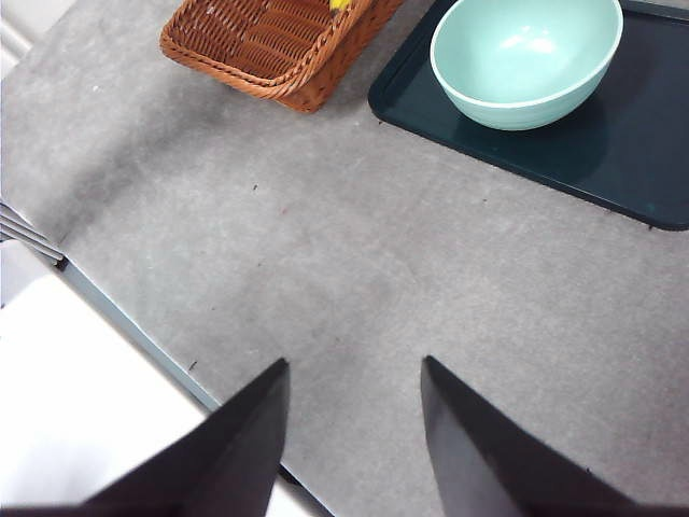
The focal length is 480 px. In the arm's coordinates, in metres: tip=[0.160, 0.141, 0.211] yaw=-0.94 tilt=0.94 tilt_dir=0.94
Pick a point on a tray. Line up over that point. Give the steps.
Tray: at (635, 162)
Where the gripper would land: (476, 460)
Error right in the picture ≈ 0.122 m
Error up in the picture ≈ 0.176 m
Picture right, in the arm's axes = (cos(yaw), sin(yaw)) = (cos(-0.94), sin(-0.94)) = (0.590, -0.808)
Picture up, in the arm's axes = (-sin(yaw), cos(yaw)) = (0.808, 0.590)
Move = error right × picture right + error up × picture up = 0.122 × (0.590, -0.808) + 0.176 × (0.808, 0.590) = (0.214, 0.005) m
Goal = tip + move = (0.160, 0.141) + (0.214, 0.005) = (0.374, 0.146) m
Distance to move = √(0.214² + 0.005²) = 0.214 m
Lined up before the move (within 0.02 m)? 0.214 ≥ 0.02, so no
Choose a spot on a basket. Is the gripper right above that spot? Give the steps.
Basket: at (275, 44)
Where the gripper would land: (476, 460)
Error right in the picture ≈ -0.150 m
Error up in the picture ≈ 0.383 m
Picture right, in the arm's axes = (cos(yaw), sin(yaw)) = (cos(-0.94), sin(-0.94)) = (0.590, -0.808)
Picture up, in the arm's axes = (-sin(yaw), cos(yaw)) = (0.808, 0.590)
Move = error right × picture right + error up × picture up = -0.150 × (0.590, -0.808) + 0.383 × (0.808, 0.590) = (0.221, 0.347) m
Goal = tip + move = (0.160, 0.141) + (0.221, 0.347) = (0.381, 0.488) m
Distance to move = √(0.221² + 0.347²) = 0.411 m
Lined up (within 0.02 m)? 0.411 ≥ 0.02, so no
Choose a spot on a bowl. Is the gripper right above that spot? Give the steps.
Bowl: at (526, 59)
Where the gripper would land: (476, 460)
Error right in the picture ≈ 0.072 m
Error up in the picture ≈ 0.280 m
Picture right, in the arm's axes = (cos(yaw), sin(yaw)) = (cos(-0.94), sin(-0.94)) = (0.590, -0.808)
Picture up, in the arm's axes = (-sin(yaw), cos(yaw)) = (0.808, 0.590)
Move = error right × picture right + error up × picture up = 0.072 × (0.590, -0.808) + 0.280 × (0.808, 0.590) = (0.269, 0.107) m
Goal = tip + move = (0.160, 0.141) + (0.269, 0.107) = (0.429, 0.248) m
Distance to move = √(0.269² + 0.107²) = 0.289 m
Lined up (within 0.02 m)? 0.289 ≥ 0.02, so no
